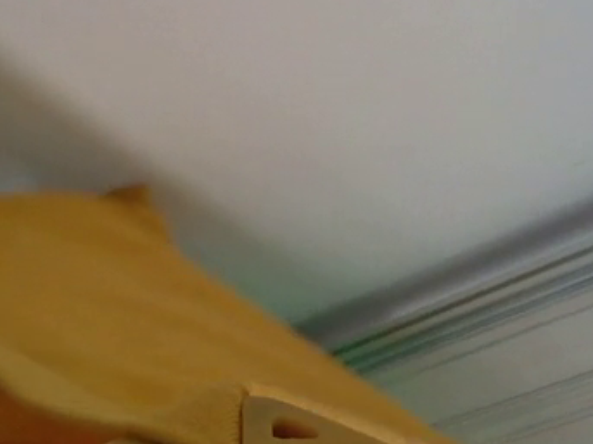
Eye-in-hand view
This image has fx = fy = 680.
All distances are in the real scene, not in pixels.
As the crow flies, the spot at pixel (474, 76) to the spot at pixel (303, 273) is 37.5 cm.
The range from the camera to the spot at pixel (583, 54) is 68.0 cm.
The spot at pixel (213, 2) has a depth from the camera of 52.0 cm.
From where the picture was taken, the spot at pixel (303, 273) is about 93.1 cm away.
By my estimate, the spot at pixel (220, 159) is 68.4 cm from the camera.
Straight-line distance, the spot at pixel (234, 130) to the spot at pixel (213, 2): 15.5 cm.
